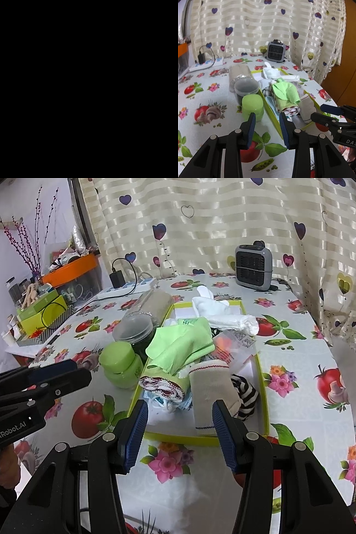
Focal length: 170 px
The patterned cloth roll near <163, 386> and the beige sock near <208, 394>: distance?
a) 5.0 cm
b) 2.7 cm
c) 0.8 cm
d) 1.5 cm
a) 5.0 cm
Identify whichever of the surface at <272, 432> and the surface at <149, 440> lies farther from the camera.
a) the surface at <272, 432>
b) the surface at <149, 440>
b) the surface at <149, 440>
What depth would a depth sensor at the camera report for the surface at <71, 330>?
a) 22.5 cm
b) 47.2 cm
c) 207.8 cm
d) 99.1 cm
b) 47.2 cm
